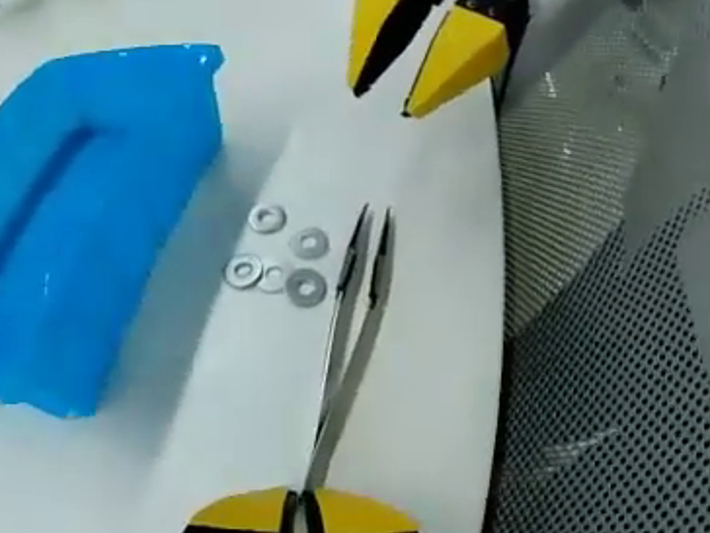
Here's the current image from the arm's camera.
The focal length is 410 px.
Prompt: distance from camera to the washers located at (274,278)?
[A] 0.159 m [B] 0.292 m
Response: A

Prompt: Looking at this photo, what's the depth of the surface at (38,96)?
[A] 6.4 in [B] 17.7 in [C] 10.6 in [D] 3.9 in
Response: A

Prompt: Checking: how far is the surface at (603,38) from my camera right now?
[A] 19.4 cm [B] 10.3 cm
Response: A

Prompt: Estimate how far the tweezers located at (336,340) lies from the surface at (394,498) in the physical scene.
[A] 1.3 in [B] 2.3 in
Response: B

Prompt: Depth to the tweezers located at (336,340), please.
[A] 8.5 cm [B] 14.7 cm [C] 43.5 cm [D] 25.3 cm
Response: B

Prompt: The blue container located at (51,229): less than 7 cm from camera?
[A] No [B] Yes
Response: A

